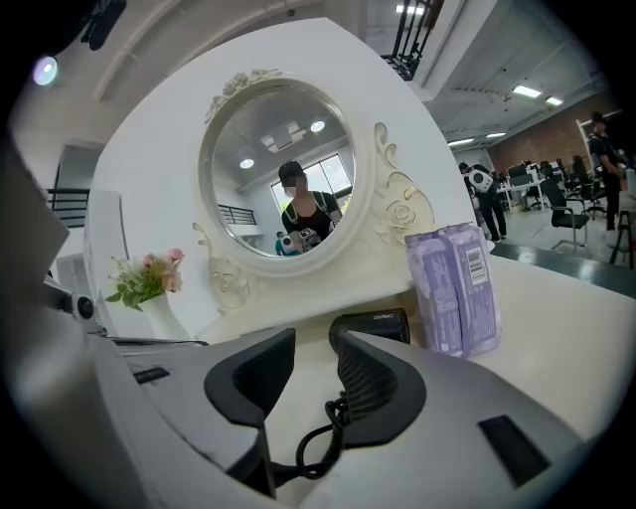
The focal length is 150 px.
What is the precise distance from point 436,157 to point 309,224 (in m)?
0.370

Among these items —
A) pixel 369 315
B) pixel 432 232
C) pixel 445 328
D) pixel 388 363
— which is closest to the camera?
pixel 388 363

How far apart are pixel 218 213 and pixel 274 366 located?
475mm

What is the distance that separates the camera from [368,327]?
0.191 meters

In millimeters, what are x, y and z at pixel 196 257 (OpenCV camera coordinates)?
(-404, 14, 416)

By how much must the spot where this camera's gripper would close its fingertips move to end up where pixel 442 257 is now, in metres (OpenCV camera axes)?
(0.145, -0.048, 0.032)

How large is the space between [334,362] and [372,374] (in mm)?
202

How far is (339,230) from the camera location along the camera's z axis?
33.1 cm

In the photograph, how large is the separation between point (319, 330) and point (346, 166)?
40.3 centimetres

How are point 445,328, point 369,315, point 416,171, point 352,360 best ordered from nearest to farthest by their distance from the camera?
point 352,360
point 445,328
point 369,315
point 416,171

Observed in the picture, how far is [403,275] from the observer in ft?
0.763

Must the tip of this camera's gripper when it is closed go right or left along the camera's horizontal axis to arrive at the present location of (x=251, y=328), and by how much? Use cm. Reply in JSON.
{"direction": "left", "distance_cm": 13.2}

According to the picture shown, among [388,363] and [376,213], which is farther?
[376,213]

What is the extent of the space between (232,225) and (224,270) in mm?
138

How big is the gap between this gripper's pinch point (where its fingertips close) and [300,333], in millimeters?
292

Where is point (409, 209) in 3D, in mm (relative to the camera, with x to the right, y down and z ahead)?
(201, -98, 293)

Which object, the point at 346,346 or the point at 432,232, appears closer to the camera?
the point at 346,346

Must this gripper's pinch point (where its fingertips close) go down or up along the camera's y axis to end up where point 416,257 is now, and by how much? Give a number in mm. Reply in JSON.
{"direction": "up", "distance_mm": 48}

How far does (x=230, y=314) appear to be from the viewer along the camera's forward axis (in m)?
0.420

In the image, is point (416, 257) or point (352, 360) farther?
point (416, 257)

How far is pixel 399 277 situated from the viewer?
0.236 meters

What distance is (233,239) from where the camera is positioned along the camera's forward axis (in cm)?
39.5

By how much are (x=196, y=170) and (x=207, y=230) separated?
0.207m

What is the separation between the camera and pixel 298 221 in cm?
37.8

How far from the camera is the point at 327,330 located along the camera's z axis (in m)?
0.326

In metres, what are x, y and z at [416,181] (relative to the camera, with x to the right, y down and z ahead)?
(0.224, -0.164, 0.286)

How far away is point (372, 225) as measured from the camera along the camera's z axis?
1.060 feet
